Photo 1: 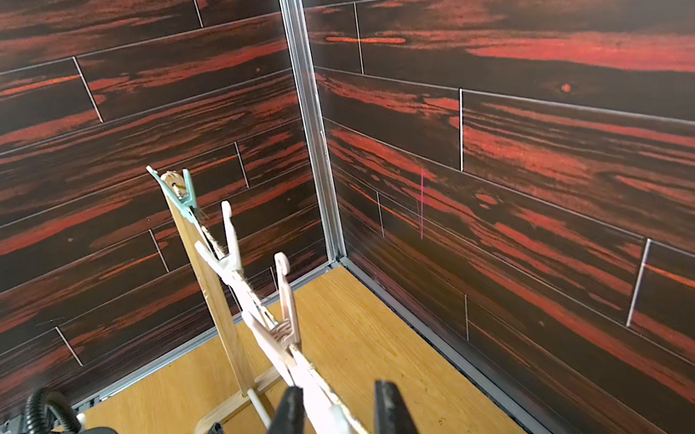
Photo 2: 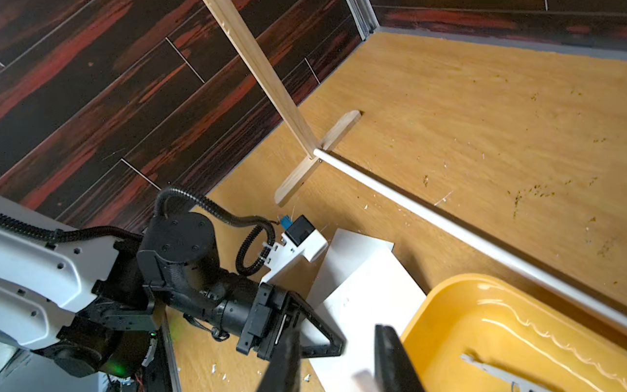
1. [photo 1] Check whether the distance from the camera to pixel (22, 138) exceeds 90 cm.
nope
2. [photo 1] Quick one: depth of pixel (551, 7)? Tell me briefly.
Its depth is about 35.9 cm.
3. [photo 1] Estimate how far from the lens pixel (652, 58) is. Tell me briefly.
Roughly 31.3 cm from the viewpoint.
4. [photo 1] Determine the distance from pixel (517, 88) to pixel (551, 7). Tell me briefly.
About 8.4 cm, straight-line.
